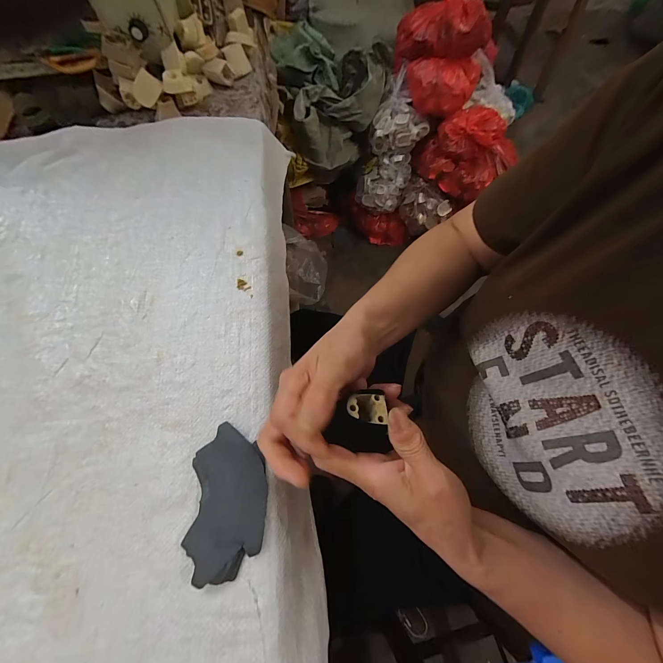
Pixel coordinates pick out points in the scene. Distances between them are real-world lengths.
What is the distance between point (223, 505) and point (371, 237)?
1.184m

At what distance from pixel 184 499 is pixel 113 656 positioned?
0.125 m

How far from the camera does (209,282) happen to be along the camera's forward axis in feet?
1.338

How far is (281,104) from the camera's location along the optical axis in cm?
75.6

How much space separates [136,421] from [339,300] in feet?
3.180

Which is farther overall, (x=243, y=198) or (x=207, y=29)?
(x=207, y=29)

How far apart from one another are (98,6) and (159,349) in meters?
0.566

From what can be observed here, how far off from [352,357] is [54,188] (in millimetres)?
569

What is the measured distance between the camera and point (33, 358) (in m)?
0.373

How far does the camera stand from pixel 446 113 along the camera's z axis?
3.360ft

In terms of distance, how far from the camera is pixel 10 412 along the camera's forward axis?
1.145ft

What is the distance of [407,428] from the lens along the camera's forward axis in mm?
202

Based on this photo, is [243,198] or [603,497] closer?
[603,497]

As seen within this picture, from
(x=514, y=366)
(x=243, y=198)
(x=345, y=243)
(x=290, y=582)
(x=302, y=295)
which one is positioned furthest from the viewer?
(x=345, y=243)

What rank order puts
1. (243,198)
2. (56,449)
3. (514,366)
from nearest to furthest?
(514,366) → (56,449) → (243,198)

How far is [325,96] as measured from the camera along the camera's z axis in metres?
0.987

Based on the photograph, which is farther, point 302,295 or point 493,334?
point 302,295

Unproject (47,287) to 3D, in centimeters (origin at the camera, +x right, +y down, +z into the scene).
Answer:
(-38.3, -6.0, 41.4)

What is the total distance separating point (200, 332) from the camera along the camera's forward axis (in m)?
0.381

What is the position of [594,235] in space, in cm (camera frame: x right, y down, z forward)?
(16.9, -6.1, 19.7)

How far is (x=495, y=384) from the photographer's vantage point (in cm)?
24.9

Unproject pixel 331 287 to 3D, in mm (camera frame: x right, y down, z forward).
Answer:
(1, -177, 1253)

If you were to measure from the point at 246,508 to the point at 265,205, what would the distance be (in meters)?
0.396
